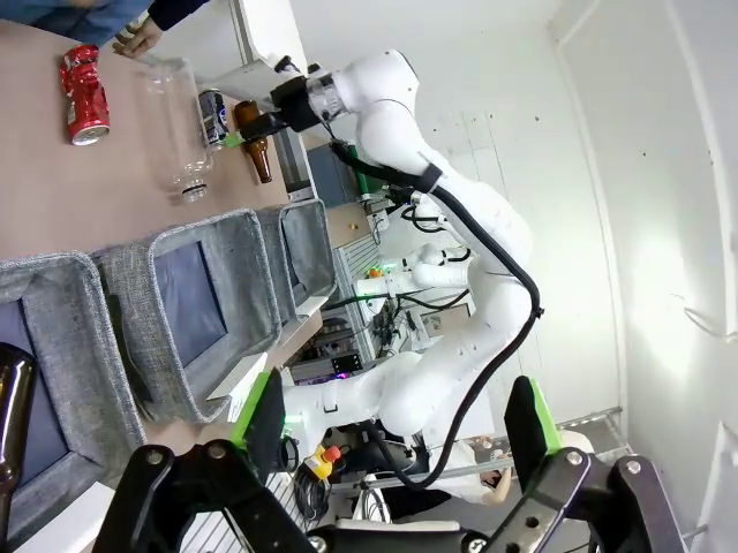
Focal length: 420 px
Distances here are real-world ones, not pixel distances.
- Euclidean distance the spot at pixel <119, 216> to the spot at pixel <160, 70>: 31.4cm
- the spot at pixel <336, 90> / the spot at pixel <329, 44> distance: 249.0cm
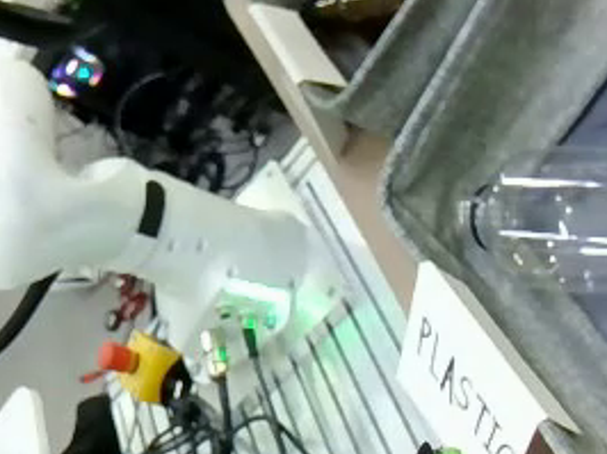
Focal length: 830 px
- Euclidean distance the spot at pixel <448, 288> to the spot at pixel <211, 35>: 159.1cm
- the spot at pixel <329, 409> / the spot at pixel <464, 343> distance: 38.9cm
